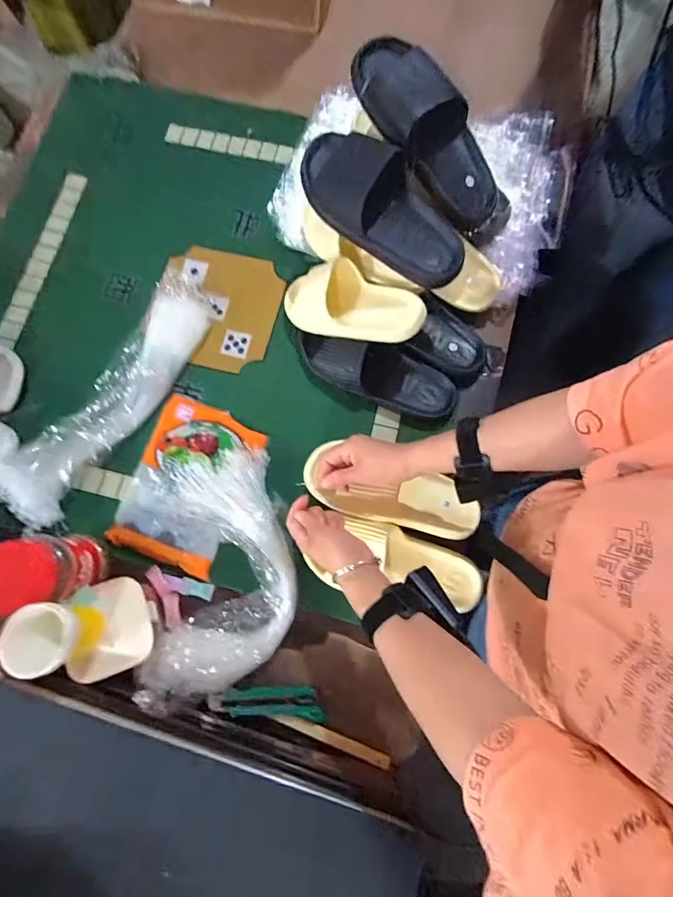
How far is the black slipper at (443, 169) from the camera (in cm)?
54.1
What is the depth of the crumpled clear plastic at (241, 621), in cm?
56.2
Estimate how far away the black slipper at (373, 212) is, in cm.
53.8
